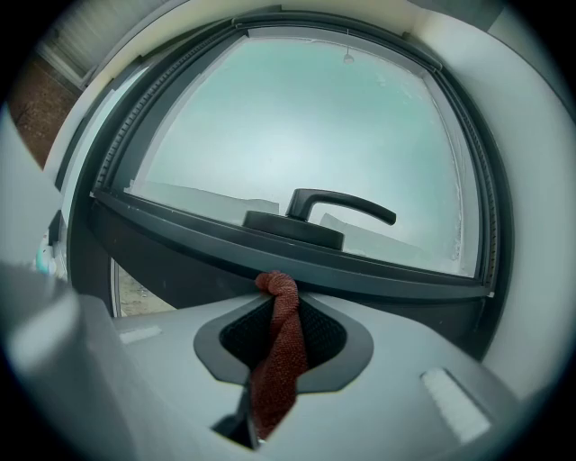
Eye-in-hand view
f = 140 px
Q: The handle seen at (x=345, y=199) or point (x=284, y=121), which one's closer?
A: handle seen at (x=345, y=199)
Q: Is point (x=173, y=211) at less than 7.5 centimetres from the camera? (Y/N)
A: N
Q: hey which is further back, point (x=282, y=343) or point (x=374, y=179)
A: point (x=374, y=179)
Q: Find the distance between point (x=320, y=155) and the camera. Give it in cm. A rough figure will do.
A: 20
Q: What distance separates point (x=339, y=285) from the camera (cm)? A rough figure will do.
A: 10
